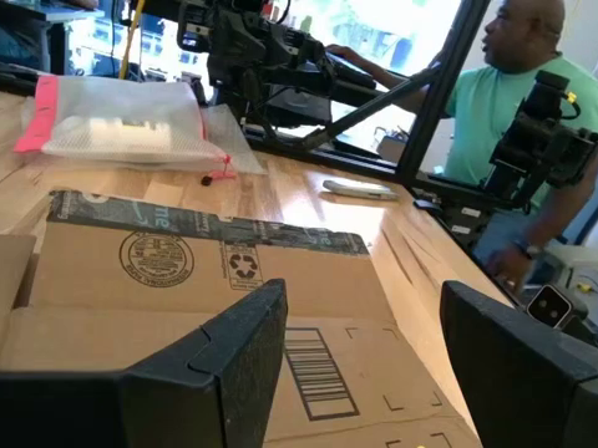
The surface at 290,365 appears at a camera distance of 26.6 cm.
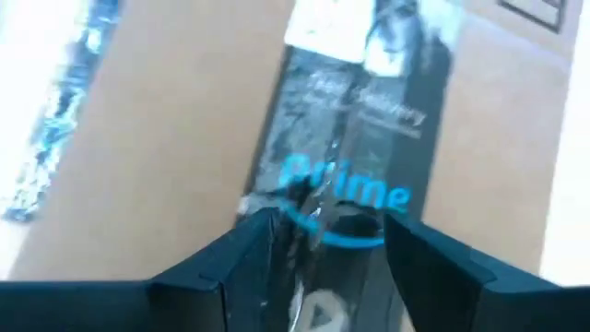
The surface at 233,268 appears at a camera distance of 6.2 cm.
